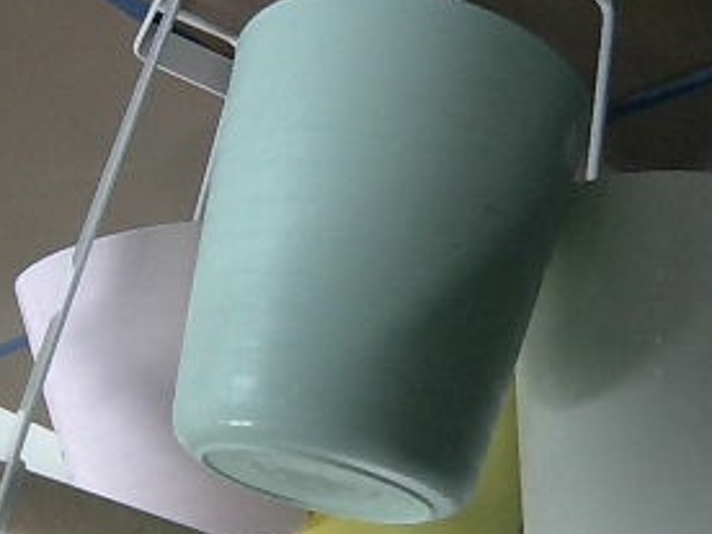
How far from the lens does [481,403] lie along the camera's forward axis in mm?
210

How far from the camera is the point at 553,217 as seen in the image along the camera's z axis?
8.90 inches

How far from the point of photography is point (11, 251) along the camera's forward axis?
541mm

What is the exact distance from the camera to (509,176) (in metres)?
0.214

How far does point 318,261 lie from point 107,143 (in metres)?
0.257

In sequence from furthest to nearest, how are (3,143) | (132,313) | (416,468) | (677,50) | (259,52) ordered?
(3,143), (677,50), (132,313), (259,52), (416,468)

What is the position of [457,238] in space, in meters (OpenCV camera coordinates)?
(0.017, -0.005, 0.207)

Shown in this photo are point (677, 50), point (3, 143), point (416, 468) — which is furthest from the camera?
point (3, 143)

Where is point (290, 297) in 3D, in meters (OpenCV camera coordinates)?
(-0.011, 0.005, 0.203)

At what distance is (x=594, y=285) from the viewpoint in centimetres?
24.6

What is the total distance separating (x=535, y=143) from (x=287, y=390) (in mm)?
64

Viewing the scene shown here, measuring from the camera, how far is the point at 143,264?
0.993ft

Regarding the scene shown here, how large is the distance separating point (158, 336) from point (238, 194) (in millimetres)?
92

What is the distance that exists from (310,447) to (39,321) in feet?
0.469

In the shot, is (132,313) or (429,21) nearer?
(429,21)

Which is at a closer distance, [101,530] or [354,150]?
[354,150]

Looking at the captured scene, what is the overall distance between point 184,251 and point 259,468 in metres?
0.102

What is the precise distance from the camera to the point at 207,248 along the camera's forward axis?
0.224m

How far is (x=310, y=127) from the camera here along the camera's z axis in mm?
212

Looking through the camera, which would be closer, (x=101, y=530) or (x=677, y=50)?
(x=101, y=530)

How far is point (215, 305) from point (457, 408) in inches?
1.82

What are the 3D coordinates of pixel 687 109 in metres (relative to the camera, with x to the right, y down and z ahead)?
(0.098, -0.047, 0.358)

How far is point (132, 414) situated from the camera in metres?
0.298
